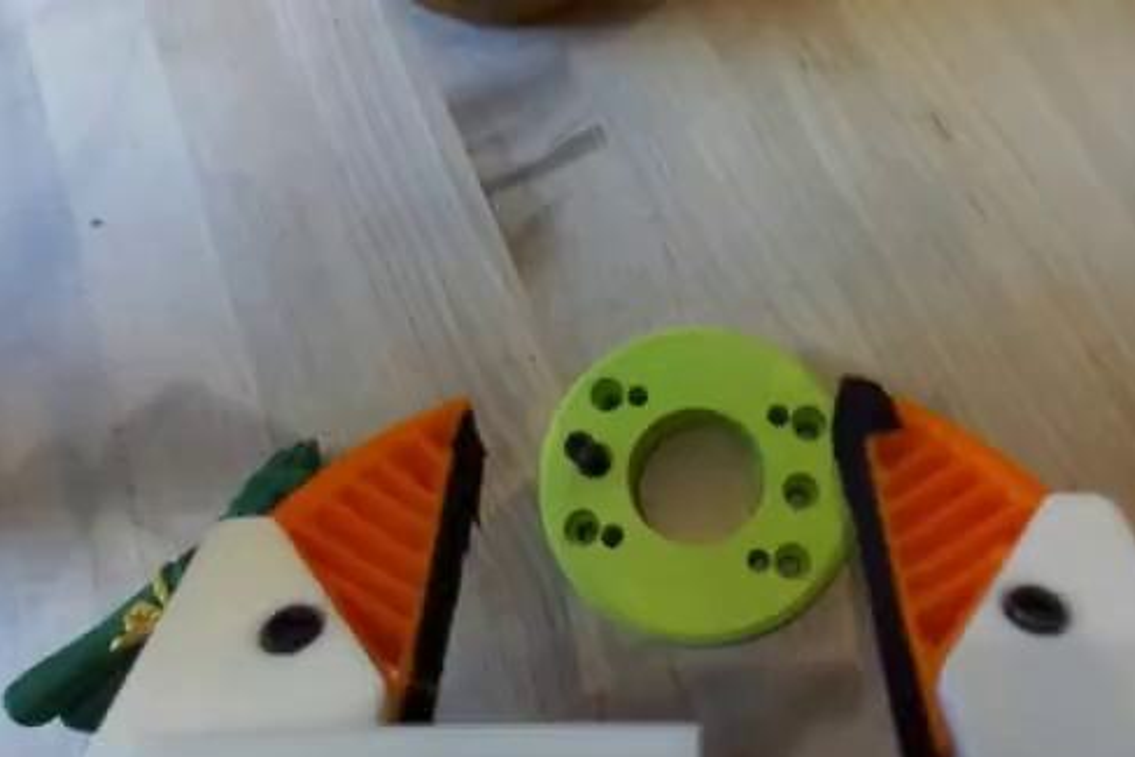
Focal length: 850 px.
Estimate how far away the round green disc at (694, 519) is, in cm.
24.8
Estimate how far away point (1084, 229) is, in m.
0.285
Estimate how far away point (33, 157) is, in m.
0.316
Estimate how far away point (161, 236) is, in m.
0.302
